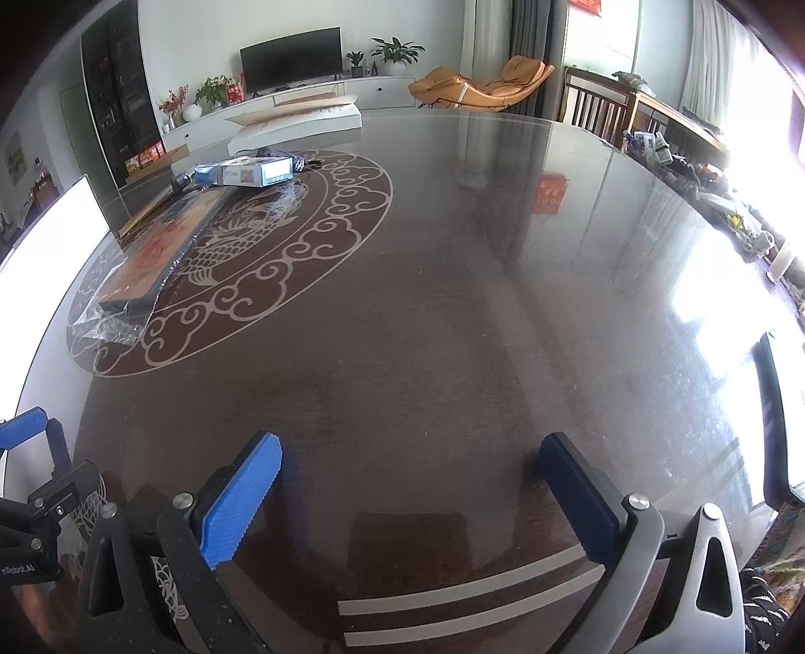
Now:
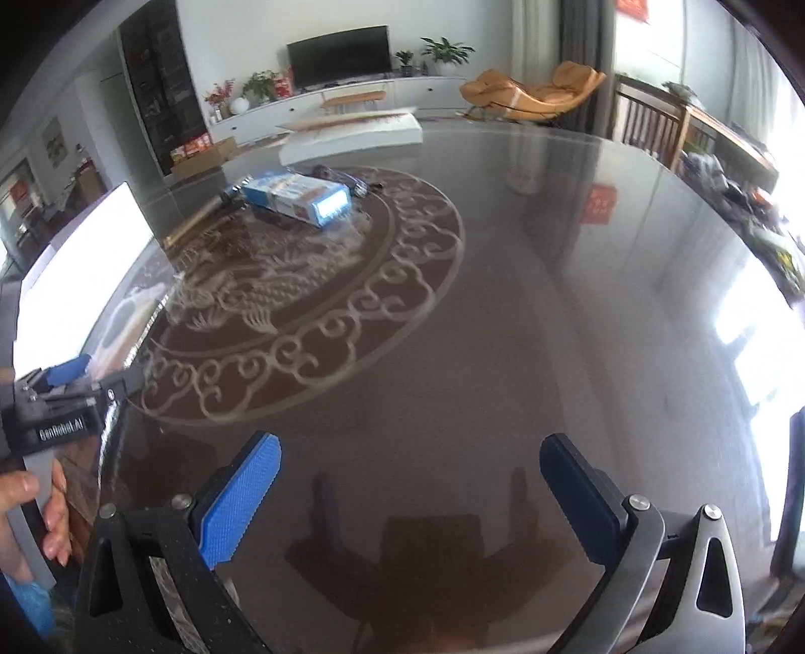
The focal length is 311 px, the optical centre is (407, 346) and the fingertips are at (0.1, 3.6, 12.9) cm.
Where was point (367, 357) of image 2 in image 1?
[297, 292]
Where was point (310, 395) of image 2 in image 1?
[243, 328]
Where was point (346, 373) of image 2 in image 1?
[277, 306]
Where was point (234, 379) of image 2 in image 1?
[176, 328]
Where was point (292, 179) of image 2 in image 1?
[239, 159]
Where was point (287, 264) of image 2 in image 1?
[230, 231]
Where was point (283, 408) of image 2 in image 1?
[217, 343]
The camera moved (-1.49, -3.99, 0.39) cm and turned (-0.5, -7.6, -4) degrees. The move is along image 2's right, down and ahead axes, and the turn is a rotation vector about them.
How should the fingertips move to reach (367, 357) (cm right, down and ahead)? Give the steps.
In image 1: (297, 292)
Lens distortion: small
Corrected for the turn = (297, 292) rotated by (0.5, 7.6, 4) degrees = (345, 285)
Shift in y = 285 − 357 = -72 px
Pixels from centre = 285 − 346 = -61 px
Depth = (focal length × move down − pixels from centre × move ahead) ÷ shift = (311 × (-3.99) − (-61) × 0.39) ÷ (-72) = (-1240.89 − (-23.79)) ÷ (-72) = -1217.1 ÷ (-72) = 16.9 cm
Right of the camera = (x − centre x) × depth ÷ focal length = (367 − 407) × 16.9 ÷ 311 = -2.2 cm
Down from the camera = (y − centre y) × depth ÷ focal length = (357 − 346) × 16.9 ÷ 311 = 0.6 cm
Offset = (right, down, depth) − fingertips = (-2.2, 0.6, 16.9) − (0.1, 3.6, 12.9) = (-2.3, -3.0, 4.0) cm
Between the fingers? no
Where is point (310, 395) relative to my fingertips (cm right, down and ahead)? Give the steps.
In image 1: (243, 328)
Lens distortion: noticeable, but triangulation still works here
Corrected for the turn = (243, 328) rotated by (0.5, 7.6, 4) degrees = (294, 317)
Shift in y = 317 − 395 = -78 px
Pixels from centre = 317 − 346 = -29 px
Depth = (focal length × move down − pixels from centre × move ahead) ÷ shift = (311 × (-3.99) − (-29) × 0.39) ÷ (-78) = (-1240.89 − (-11.31)) ÷ (-78) = -1229.58 ÷ (-78) = 15.8 cm
Right of the camera ≈ -5.1 cm
Down from the camera ≈ 2.6 cm
Offset = (right, down, depth) − fingertips = (-5.1, 2.6, 15.8) − (0.1, 3.6, 12.9) = (-5.2, -1.0, 2.9) cm
Between the fingers? no
